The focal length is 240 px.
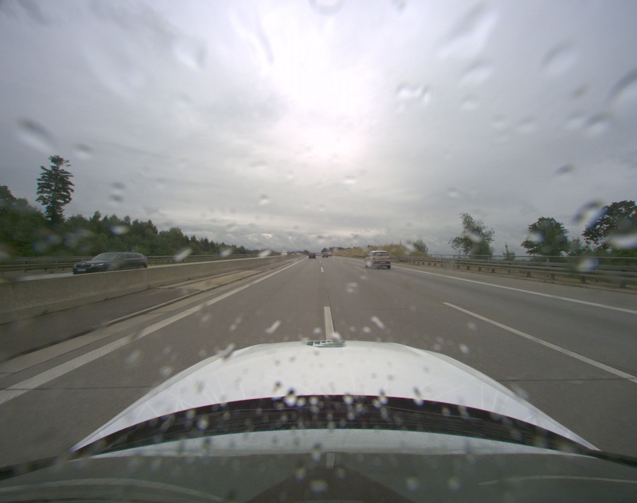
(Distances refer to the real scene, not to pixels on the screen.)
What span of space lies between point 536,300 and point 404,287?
4215 mm

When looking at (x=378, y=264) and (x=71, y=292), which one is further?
(x=378, y=264)

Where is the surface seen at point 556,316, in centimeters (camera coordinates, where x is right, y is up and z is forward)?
(539, -151, 550)

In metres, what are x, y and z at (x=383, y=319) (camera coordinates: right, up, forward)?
(1.37, -1.56, 5.41)

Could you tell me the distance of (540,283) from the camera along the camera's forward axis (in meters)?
10.7

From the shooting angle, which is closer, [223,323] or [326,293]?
[223,323]

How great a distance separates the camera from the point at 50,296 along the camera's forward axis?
243 inches

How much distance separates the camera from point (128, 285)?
8.65 meters

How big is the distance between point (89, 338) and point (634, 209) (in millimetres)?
123314

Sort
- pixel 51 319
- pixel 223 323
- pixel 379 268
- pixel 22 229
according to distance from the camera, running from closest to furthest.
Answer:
pixel 223 323, pixel 51 319, pixel 379 268, pixel 22 229

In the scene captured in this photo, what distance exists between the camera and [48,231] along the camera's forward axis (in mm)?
51535

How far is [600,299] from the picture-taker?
722 cm

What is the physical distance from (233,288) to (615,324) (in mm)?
11319

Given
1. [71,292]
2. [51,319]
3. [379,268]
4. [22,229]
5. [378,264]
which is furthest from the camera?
[22,229]

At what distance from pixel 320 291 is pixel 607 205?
388ft

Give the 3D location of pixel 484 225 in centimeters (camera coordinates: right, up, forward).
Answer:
(4471, 661, 6584)

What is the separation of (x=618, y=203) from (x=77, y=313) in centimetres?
12441

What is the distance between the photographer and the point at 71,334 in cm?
469

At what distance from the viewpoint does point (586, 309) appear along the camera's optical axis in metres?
6.10

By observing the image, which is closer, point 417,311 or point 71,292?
point 417,311

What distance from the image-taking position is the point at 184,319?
18.4 feet

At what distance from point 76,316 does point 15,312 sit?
0.99 meters

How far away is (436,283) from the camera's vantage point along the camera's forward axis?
11247 mm
